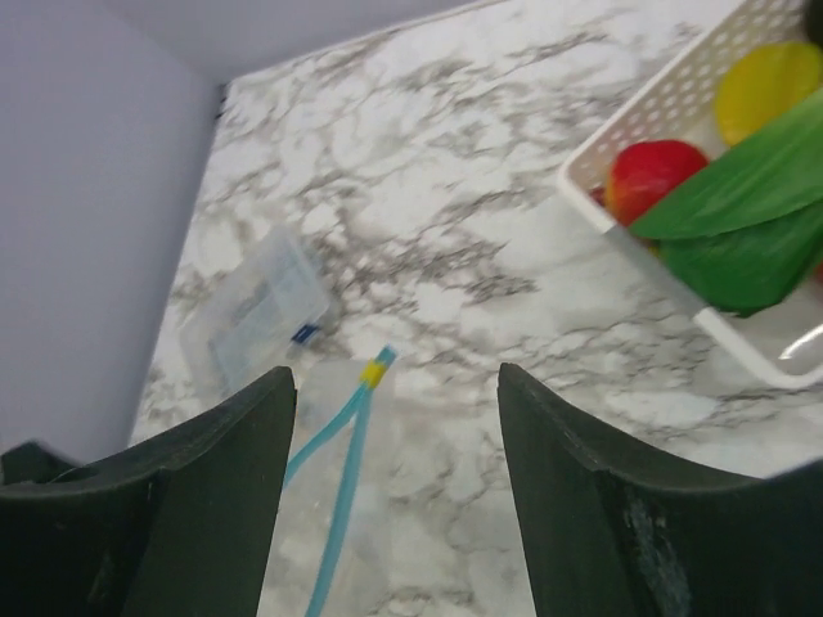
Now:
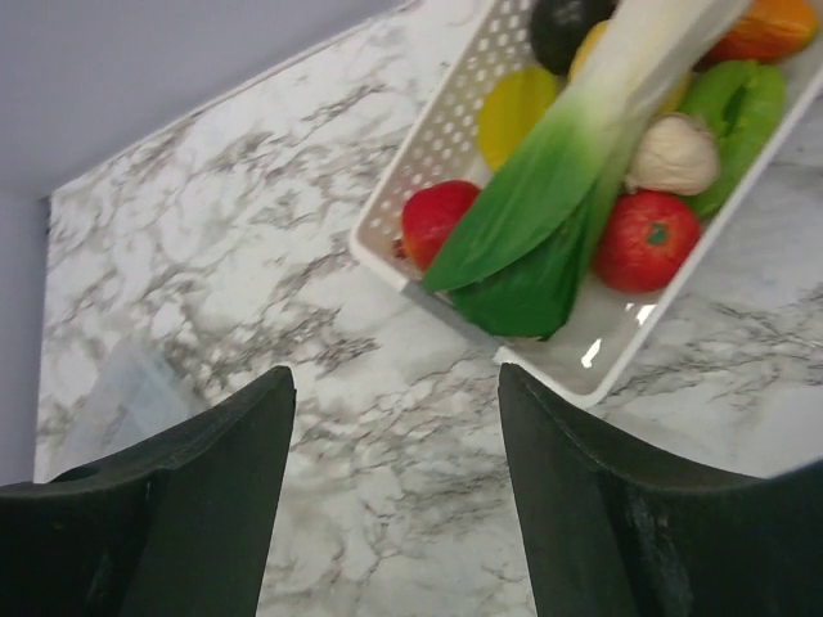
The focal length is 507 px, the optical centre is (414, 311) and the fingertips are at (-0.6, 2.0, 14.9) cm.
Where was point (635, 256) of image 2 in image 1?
out of view
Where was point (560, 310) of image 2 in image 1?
[778, 288]
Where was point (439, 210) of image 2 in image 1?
[660, 163]
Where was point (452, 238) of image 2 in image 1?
[680, 190]
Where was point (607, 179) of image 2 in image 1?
out of view
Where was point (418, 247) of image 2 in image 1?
[627, 196]
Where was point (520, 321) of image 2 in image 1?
[730, 289]
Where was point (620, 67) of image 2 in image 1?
out of view
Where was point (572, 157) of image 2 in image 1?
out of view
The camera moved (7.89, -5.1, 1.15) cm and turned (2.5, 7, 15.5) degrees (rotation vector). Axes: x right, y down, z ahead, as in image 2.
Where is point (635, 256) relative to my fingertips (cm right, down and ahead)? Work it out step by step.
In image 1: out of view, so can't triangulate
Depth ≈ 29.2 cm
Right of the camera = (x - centre x) × depth / focal length = (635 - 414) × 29.2 / 507 = 12.7 cm
Down from the camera = (y - centre y) × depth / focal length = (256 - 311) × 29.2 / 507 = -3.2 cm
From the fingertips = (right, down, depth) - fingertips = (12.7, -3.2, 29.2) - (-0.6, 2.0, 14.9) = (13.3, -5.2, 14.3) cm
Between the fingers? no
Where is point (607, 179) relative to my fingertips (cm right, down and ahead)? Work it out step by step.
In image 1: out of view, so can't triangulate
Depth ≈ 27.8 cm
Right of the camera = (x - centre x) × depth / focal length = (607 - 414) × 27.8 / 507 = 10.6 cm
Down from the camera = (y - centre y) × depth / focal length = (179 - 311) × 27.8 / 507 = -7.2 cm
From the fingertips = (right, down, depth) - fingertips = (10.6, -7.2, 27.8) - (-0.6, 2.0, 14.9) = (11.2, -9.2, 12.9) cm
Between the fingers? no
